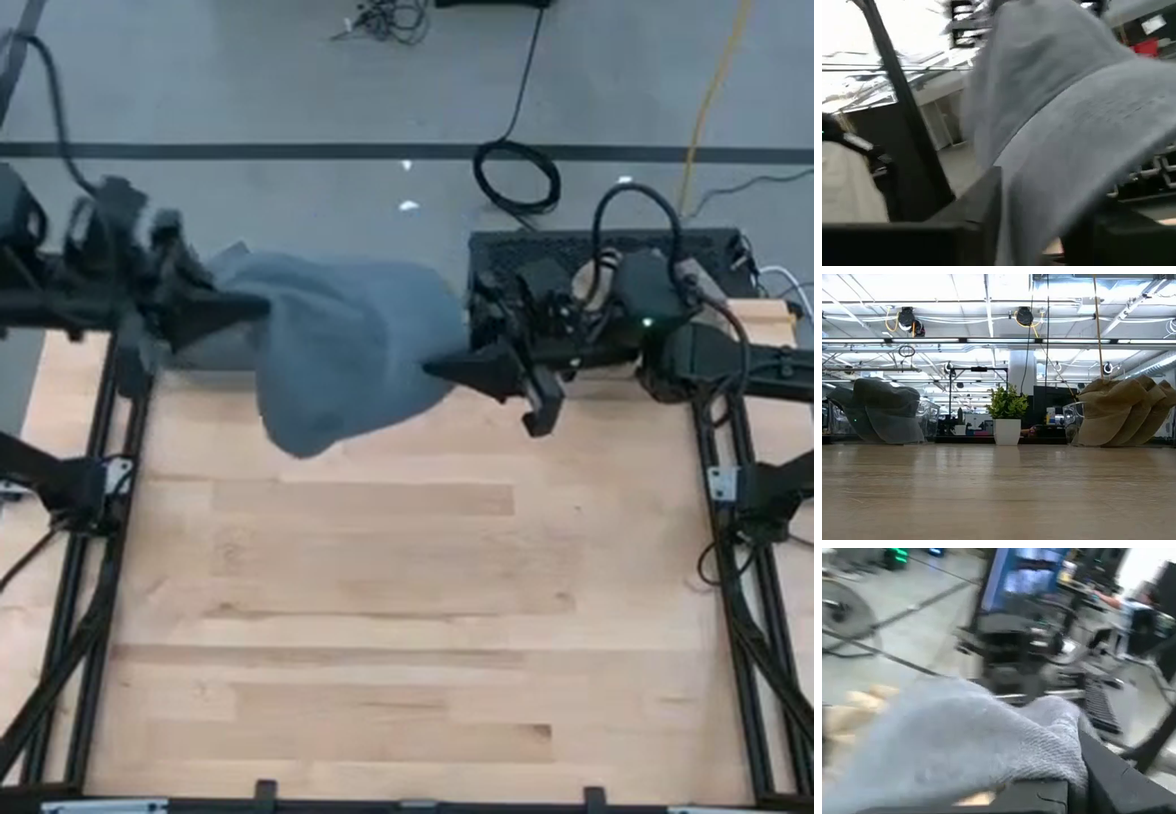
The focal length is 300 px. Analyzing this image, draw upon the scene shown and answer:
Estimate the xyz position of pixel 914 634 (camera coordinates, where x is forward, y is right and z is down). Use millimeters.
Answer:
(3507, -926, -518)

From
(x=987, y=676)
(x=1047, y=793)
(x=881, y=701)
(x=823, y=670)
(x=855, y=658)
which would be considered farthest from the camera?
(x=855, y=658)

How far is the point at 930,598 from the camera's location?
4.680 metres

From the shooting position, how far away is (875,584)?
14.566 feet

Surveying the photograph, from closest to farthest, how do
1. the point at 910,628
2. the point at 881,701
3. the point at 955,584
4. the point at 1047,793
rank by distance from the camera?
the point at 1047,793 < the point at 881,701 < the point at 910,628 < the point at 955,584

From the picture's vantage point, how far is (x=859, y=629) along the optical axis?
2.721 m

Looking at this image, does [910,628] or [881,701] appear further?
[910,628]

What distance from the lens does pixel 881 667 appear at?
9.026ft

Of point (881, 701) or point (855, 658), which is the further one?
point (855, 658)

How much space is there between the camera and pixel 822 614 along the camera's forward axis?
264.3 cm

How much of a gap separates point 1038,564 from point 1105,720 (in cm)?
72.8

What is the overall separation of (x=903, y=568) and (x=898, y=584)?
3.020 feet

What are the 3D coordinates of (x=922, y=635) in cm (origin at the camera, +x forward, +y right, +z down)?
(355.2, -84.6, -51.6)

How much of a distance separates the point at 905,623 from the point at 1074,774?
379.8cm

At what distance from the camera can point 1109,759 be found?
7.5 cm

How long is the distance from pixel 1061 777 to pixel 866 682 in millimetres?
2653

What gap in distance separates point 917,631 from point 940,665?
73.8 cm

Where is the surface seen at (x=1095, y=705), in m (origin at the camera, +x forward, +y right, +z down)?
(1.159, 0.383, 0.096)

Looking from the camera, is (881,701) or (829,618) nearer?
(881,701)

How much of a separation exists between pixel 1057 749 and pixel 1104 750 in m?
0.013

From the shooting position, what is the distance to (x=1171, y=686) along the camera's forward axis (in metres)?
4.538

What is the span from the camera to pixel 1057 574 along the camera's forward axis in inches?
61.76

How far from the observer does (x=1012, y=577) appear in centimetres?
118.7
